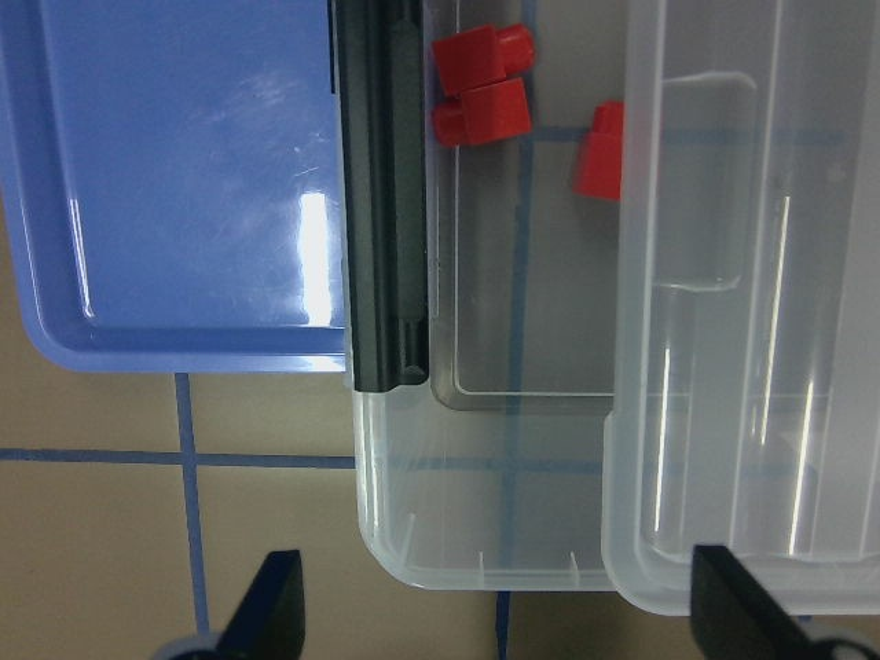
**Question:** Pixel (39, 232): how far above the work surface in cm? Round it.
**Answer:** approximately 2 cm

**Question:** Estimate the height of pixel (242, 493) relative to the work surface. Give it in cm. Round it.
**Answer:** approximately 0 cm

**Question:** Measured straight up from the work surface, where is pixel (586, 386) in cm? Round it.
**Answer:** approximately 0 cm

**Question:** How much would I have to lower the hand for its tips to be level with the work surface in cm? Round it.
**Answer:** approximately 29 cm

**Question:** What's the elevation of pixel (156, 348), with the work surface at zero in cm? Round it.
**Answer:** approximately 2 cm

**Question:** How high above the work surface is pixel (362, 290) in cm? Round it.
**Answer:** approximately 17 cm

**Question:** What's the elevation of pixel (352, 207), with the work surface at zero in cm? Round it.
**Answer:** approximately 17 cm

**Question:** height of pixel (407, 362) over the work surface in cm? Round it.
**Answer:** approximately 17 cm

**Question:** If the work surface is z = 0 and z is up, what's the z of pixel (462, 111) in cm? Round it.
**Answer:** approximately 4 cm

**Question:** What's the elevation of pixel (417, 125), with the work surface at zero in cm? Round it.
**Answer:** approximately 17 cm

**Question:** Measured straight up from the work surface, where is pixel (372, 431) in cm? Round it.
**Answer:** approximately 17 cm

